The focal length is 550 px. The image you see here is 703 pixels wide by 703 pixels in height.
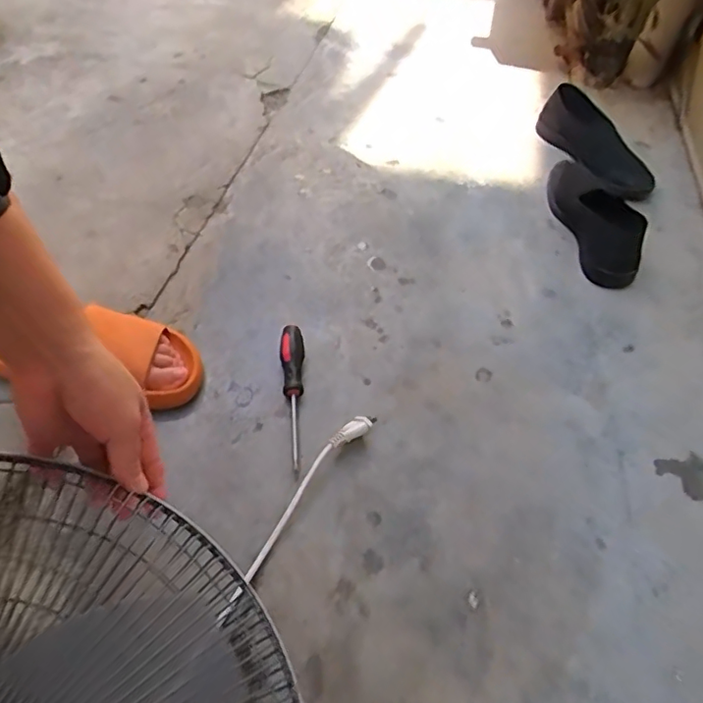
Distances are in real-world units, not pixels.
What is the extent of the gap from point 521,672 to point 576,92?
0.975 meters

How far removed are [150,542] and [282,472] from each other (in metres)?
0.196

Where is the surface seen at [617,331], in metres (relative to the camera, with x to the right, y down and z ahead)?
(0.357, -0.027, 0.737)

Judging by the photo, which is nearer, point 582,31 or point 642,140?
point 642,140

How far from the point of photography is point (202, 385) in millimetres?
662

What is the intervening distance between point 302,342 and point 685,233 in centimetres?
64.9

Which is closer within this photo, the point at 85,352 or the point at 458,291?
the point at 85,352

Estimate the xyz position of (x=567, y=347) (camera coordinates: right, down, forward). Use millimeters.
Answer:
(285, -6, 723)

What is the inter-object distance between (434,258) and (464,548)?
1.432ft

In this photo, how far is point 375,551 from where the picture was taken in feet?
1.805

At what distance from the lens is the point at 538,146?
1.055 metres

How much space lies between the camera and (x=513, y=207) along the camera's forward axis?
3.015 feet

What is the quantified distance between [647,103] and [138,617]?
1.263 m

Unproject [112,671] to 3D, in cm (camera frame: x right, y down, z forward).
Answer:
(-16.5, 22.1, 37.8)

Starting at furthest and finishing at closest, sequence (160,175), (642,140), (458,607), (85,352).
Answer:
(642,140) → (160,175) → (458,607) → (85,352)

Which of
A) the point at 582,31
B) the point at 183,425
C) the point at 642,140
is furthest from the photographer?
the point at 582,31

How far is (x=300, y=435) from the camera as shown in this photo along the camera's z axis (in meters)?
0.634

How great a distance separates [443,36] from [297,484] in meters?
1.235

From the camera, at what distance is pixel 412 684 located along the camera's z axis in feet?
1.563

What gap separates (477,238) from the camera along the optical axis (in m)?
0.879

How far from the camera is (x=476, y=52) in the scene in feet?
4.171

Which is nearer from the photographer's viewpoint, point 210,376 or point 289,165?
point 210,376

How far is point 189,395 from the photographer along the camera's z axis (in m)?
0.648
